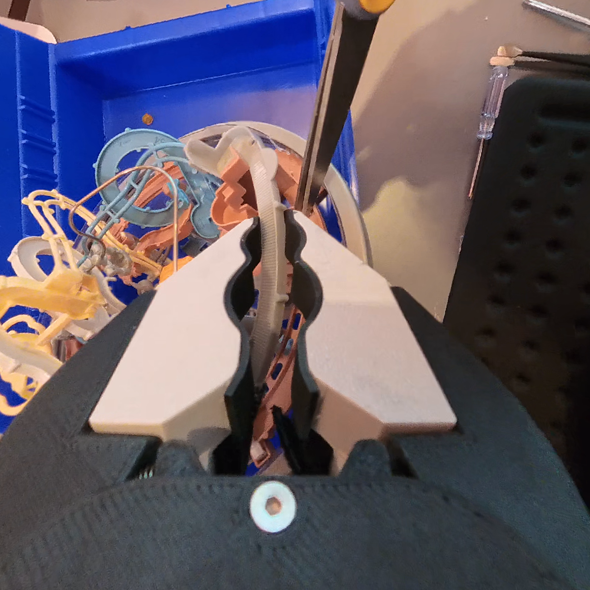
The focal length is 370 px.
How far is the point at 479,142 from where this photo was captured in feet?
0.84

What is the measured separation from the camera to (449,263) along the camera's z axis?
26.5 centimetres

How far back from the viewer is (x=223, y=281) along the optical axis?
0.10 m

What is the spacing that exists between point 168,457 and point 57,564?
0.057 feet

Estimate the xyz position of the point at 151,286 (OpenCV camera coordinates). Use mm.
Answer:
(-79, -6, 195)

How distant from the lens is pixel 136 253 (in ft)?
0.62

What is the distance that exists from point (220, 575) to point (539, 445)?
0.05 metres

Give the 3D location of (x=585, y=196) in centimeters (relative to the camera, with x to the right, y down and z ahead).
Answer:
(17.8, -6.4, 23.0)

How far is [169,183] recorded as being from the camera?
18.0 cm

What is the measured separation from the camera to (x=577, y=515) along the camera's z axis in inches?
2.30

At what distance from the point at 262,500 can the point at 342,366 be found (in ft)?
0.10

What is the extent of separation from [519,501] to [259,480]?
38 mm

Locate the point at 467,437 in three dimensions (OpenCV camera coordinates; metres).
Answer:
(0.028, 0.023, 0.066)

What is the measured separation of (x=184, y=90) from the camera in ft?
0.91

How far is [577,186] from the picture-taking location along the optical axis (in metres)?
0.23

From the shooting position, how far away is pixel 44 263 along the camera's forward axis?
21.9cm

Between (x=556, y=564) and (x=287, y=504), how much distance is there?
35mm

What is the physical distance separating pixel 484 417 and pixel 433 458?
0.01m
